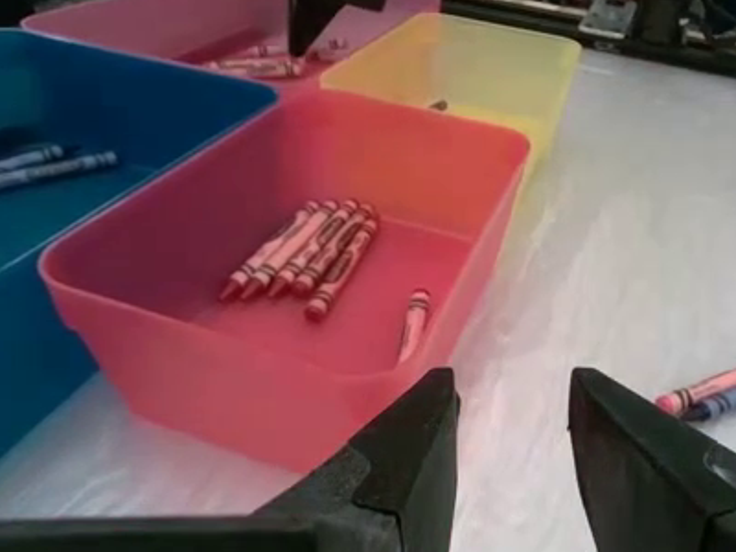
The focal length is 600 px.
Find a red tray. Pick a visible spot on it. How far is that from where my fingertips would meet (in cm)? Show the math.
Where the fingertips would meet: at (513, 399), depth ≈ 11.0 cm
Red tray: at (142, 317), depth ≈ 17.2 cm
Forward = object depth - fingertip depth = 17.2 - 11.0 = 6.2 cm
Right of the fingertips ≈ -10.2 cm
Down from the fingertips ≈ -1.3 cm
Total distance = √(forward² + right² + down²) = √(6.2² + (-10.2)² + (-1.3)²) = 12.0 cm
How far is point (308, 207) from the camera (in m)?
0.33
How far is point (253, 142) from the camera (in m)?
0.28
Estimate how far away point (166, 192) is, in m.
0.23
